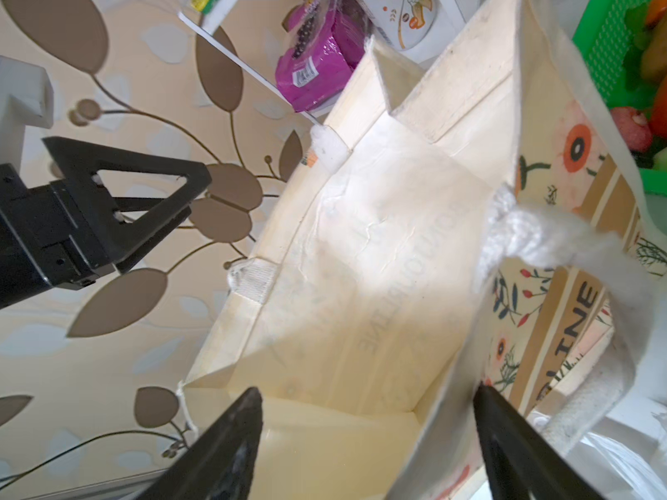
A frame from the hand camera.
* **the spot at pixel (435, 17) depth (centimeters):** 31
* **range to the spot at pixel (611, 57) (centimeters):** 26
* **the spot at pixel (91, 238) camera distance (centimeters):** 18
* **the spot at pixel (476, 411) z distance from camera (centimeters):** 8
